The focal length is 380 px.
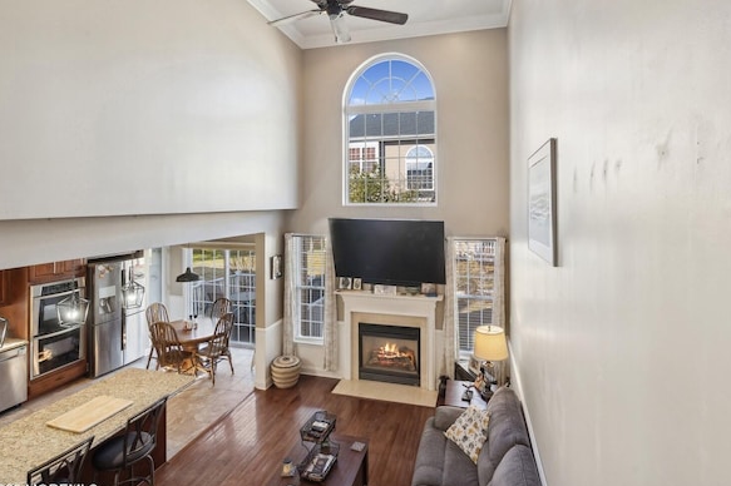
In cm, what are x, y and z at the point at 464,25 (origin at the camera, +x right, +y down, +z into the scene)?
(142, -311, 542)

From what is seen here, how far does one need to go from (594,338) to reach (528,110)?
2.42m

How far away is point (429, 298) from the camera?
5657 mm

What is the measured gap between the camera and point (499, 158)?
539cm

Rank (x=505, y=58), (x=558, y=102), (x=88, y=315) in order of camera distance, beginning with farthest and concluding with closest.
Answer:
(x=88, y=315)
(x=505, y=58)
(x=558, y=102)

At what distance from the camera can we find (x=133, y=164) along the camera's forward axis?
10.3 ft

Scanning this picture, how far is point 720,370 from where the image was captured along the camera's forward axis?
0.67 m

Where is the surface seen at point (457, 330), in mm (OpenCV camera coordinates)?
(1383, 1312, 5660)

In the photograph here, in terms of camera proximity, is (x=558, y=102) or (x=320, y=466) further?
(x=320, y=466)

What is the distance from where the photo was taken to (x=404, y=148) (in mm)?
6039

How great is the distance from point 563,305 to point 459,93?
446 centimetres

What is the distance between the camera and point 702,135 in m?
0.73

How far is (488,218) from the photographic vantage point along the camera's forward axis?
5.44 m

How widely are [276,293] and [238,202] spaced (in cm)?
204

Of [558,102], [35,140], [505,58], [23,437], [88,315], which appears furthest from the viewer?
[88,315]

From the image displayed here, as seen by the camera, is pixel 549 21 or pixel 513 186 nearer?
pixel 549 21

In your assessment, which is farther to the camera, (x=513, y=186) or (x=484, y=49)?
(x=484, y=49)

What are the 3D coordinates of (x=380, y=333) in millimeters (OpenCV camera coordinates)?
(248, 1457, 6059)

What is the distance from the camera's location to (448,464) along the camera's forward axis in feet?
11.2

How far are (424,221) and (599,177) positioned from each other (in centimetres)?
412

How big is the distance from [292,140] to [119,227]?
3.23 m

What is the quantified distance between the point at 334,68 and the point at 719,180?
618cm

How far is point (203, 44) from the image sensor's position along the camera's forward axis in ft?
12.9
